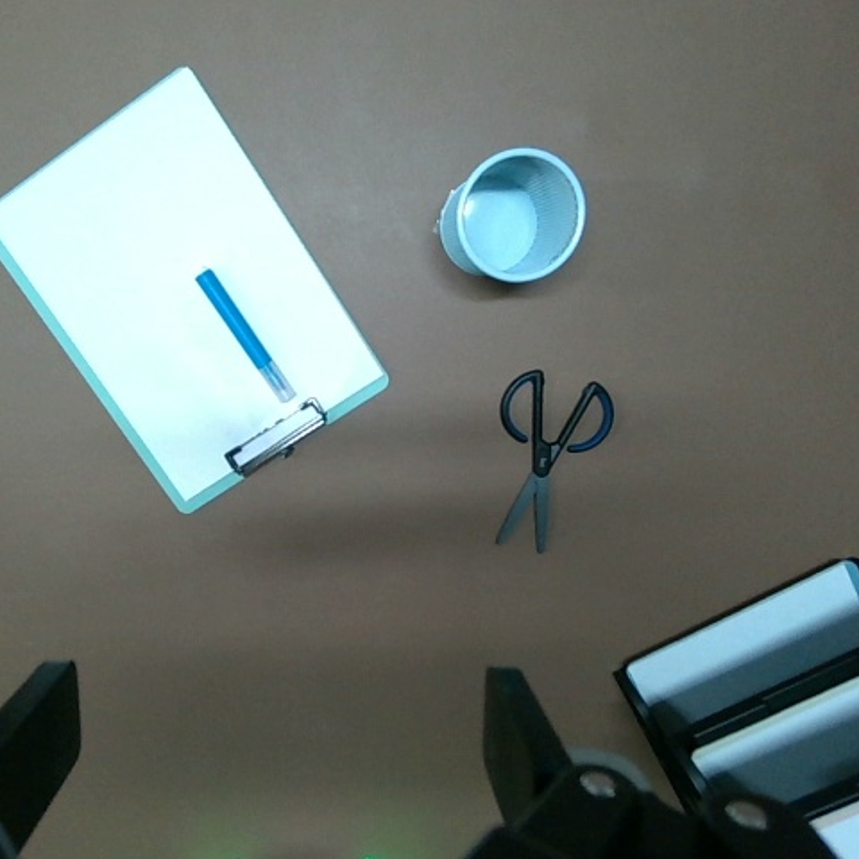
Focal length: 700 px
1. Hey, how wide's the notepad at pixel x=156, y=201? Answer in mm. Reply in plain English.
Maybe 219 mm.
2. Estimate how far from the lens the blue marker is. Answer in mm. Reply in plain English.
Roughly 571 mm from the viewpoint.
